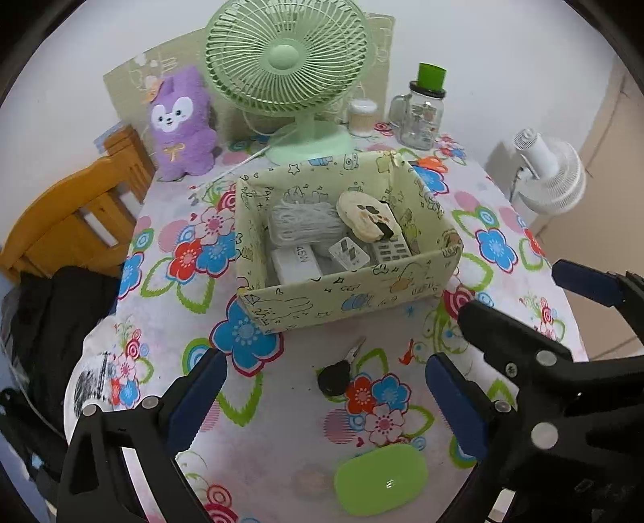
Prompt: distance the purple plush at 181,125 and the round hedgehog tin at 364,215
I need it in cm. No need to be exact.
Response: 37 cm

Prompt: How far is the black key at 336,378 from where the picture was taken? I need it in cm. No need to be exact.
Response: 24 cm

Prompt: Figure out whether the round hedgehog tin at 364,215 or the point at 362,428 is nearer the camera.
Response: the point at 362,428

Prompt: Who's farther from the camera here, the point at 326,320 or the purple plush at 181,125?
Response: the purple plush at 181,125

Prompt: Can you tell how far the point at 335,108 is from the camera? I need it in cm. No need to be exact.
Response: 46 cm

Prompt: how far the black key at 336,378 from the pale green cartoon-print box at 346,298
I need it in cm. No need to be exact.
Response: 9 cm

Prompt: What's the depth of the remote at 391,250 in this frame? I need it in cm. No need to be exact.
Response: 28 cm

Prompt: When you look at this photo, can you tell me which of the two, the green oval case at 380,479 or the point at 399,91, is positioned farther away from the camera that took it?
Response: the point at 399,91

